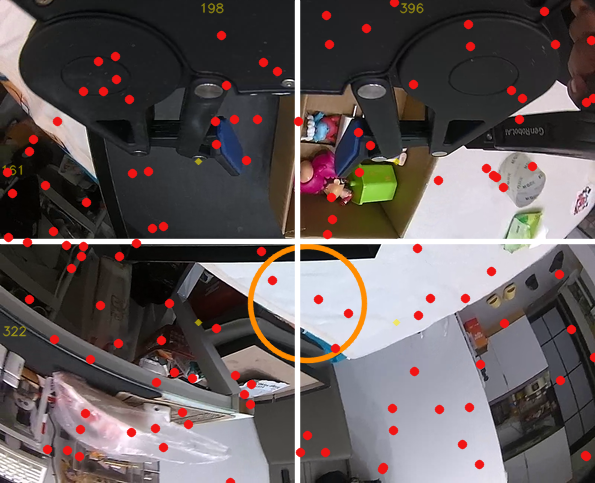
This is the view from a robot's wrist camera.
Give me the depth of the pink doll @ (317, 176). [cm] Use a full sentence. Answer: From the viewpoint of this photo, the pink doll @ (317, 176) is 32.1 centimeters away.
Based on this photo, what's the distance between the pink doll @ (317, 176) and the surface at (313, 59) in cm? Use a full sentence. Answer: The real-world distance between the pink doll @ (317, 176) and the surface at (313, 59) is approximately 27.8 centimeters.
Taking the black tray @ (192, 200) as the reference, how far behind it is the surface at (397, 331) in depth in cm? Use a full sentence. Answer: Taking the black tray @ (192, 200) as the reference, the surface at (397, 331) is farther away by 36.2 centimeters.
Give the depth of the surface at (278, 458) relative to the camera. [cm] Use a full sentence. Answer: Relative to the camera, the surface at (278, 458) sits at a depth of 82.4 centimeters.
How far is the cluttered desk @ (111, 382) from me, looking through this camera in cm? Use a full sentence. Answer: The cluttered desk @ (111, 382) is at a depth of 27.6 centimeters.
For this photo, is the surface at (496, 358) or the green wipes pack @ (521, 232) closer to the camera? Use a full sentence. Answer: Between the green wipes pack @ (521, 232) and the surface at (496, 358), the nearer to the camera turns out to be the green wipes pack @ (521, 232).
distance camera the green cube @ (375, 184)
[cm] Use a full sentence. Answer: The green cube @ (375, 184) is at a depth of 31.3 centimeters.
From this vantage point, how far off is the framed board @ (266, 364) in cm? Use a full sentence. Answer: The z-distance from the camera to the framed board @ (266, 364) is 76.0 centimeters.
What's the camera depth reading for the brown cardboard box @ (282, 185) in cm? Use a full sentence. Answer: The photo places the brown cardboard box @ (282, 185) at a depth of 27.8 centimeters.
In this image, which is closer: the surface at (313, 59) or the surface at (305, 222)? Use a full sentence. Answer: Between the surface at (313, 59) and the surface at (305, 222), the one more in the foreground is the surface at (313, 59).
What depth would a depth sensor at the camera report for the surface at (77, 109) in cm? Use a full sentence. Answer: The estimated depth of the surface at (77, 109) from the camera is 5.2 centimeters.
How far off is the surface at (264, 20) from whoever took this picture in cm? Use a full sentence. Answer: The surface at (264, 20) sits 3.7 centimeters from the camera.
